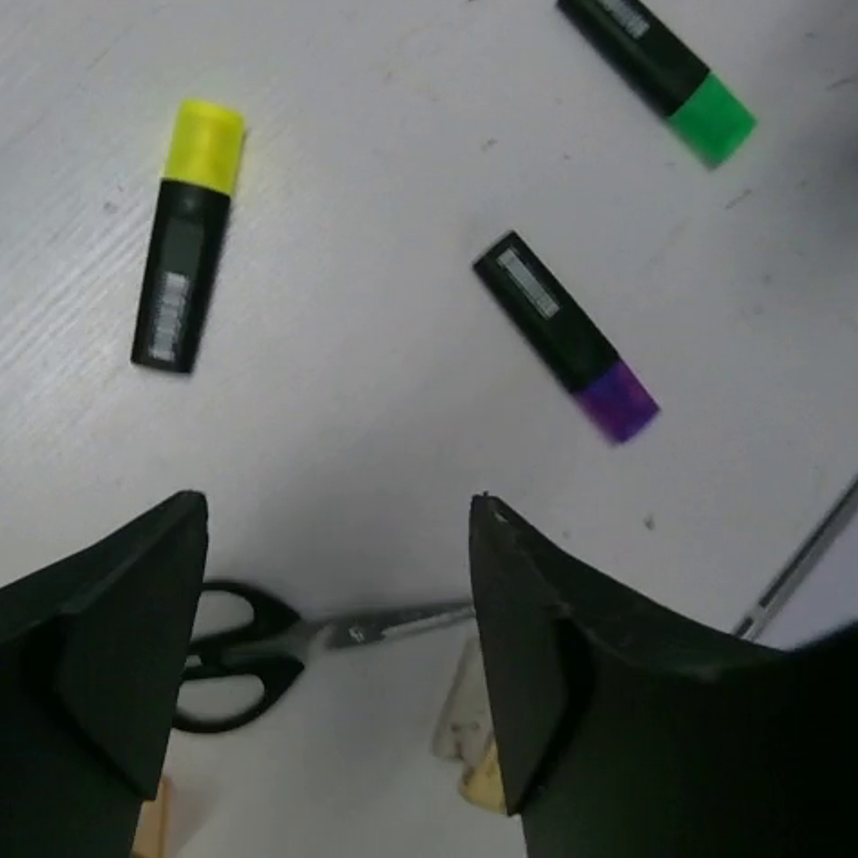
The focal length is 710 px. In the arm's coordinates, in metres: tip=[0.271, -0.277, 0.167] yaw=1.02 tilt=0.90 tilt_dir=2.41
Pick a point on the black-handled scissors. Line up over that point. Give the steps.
Black-handled scissors: at (272, 648)
Going straight down, the gripper lands at: (271, 470)
Gap right in the picture: about 0.000 m
Gap up in the picture: about -0.075 m
Picture right, in the arm's axes = (cos(yaw), sin(yaw)) = (cos(1.02), sin(1.02)) = (0.523, 0.852)
Picture up, in the arm's axes = (-sin(yaw), cos(yaw)) = (-0.852, 0.523)
Move = gap right * picture right + gap up * picture up = 0.000 * (0.523, 0.852) + (-0.075) * (-0.852, 0.523) = (0.064, -0.039) m
Target = tip + move = (0.271, -0.277) + (0.064, -0.039) = (0.335, -0.316) m
Length of the move = sqrt(0.064^2 + (-0.039)^2) = 0.075 m
Lined up to begin with (within 0.02 m)? 0.075 >= 0.02, so no
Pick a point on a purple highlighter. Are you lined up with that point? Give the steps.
Purple highlighter: at (545, 314)
Going straight down, the gripper lands at: (271, 470)
Gap right in the picture: about 0.115 m
Gap up in the picture: about 0.067 m
Picture right, in the arm's axes = (cos(yaw), sin(yaw)) = (cos(1.02), sin(1.02)) = (0.523, 0.852)
Picture up, in the arm's axes = (-sin(yaw), cos(yaw)) = (-0.852, 0.523)
Move = gap right * picture right + gap up * picture up = 0.115 * (0.523, 0.852) + 0.067 * (-0.852, 0.523) = (0.003, 0.133) m
Target = tip + move = (0.271, -0.277) + (0.003, 0.133) = (0.274, -0.144) m
Length of the move = sqrt(0.003^2 + 0.133^2) = 0.133 m
Lined up (within 0.02 m)? 0.133 >= 0.02, so no
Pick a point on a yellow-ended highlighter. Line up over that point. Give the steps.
Yellow-ended highlighter: at (196, 192)
Going straight down, the gripper lands at: (271, 470)
Gap right in the picture: about -0.031 m
Gap up in the picture: about 0.109 m
Picture right, in the arm's axes = (cos(yaw), sin(yaw)) = (cos(1.02), sin(1.02)) = (0.523, 0.852)
Picture up, in the arm's axes = (-sin(yaw), cos(yaw)) = (-0.852, 0.523)
Move = gap right * picture right + gap up * picture up = -0.031 * (0.523, 0.852) + 0.109 * (-0.852, 0.523) = (-0.109, 0.031) m
Target = tip + move = (0.271, -0.277) + (-0.109, 0.031) = (0.162, -0.246) m
Length of the move = sqrt((-0.109)^2 + 0.031^2) = 0.113 m
Lined up to begin with (within 0.02 m)? 0.113 >= 0.02, so no
